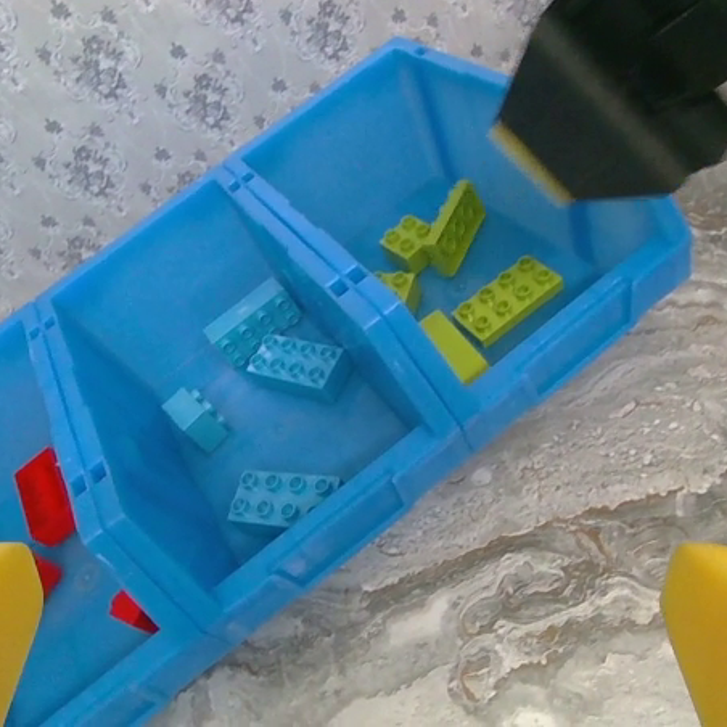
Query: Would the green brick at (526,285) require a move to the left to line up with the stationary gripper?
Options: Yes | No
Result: Yes
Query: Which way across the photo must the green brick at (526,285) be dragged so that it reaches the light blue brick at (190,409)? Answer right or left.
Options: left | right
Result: left
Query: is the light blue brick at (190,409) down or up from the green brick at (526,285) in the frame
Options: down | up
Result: down
